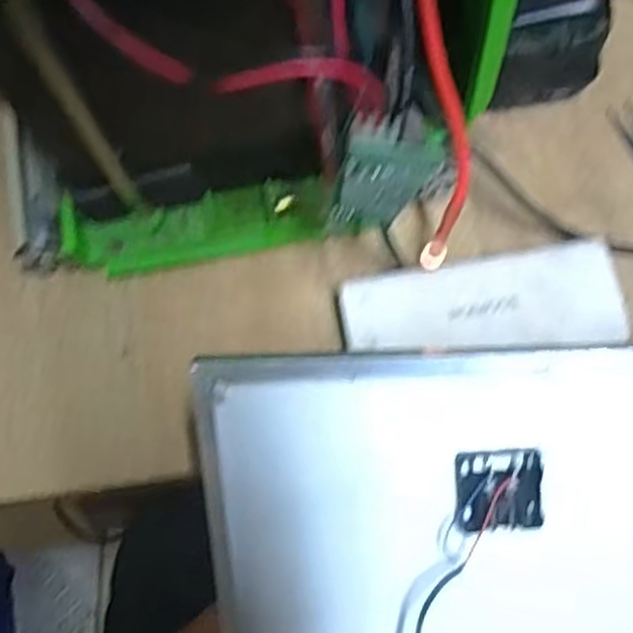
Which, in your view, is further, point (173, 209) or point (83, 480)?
point (173, 209)

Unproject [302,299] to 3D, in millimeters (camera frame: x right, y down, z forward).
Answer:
(-6, -8, 400)

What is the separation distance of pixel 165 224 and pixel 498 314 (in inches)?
7.19

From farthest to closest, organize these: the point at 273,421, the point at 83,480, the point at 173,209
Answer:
the point at 173,209 → the point at 83,480 → the point at 273,421

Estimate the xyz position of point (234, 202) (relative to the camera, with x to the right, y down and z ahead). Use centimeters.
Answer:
(-4.2, -5.9, 40.9)

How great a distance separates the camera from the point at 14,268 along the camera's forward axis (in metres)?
0.413

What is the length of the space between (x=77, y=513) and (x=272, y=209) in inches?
20.64

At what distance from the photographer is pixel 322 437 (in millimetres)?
313

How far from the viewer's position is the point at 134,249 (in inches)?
16.10

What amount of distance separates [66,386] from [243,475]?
13.9cm

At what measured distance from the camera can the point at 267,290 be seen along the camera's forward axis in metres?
0.400

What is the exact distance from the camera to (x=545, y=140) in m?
0.424

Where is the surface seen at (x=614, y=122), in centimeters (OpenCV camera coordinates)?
(17.3, -11.1, 42.5)

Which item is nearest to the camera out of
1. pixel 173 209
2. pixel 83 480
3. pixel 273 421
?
pixel 273 421

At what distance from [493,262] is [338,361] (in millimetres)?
134

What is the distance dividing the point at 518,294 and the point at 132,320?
0.202 metres

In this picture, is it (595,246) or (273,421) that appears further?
(595,246)

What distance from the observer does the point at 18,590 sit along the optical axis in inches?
42.56

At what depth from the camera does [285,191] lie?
0.406 m

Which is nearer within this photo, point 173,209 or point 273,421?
point 273,421

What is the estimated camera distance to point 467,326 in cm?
36.5

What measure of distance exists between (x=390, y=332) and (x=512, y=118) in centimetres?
15.8

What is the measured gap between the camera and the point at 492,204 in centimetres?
41.2
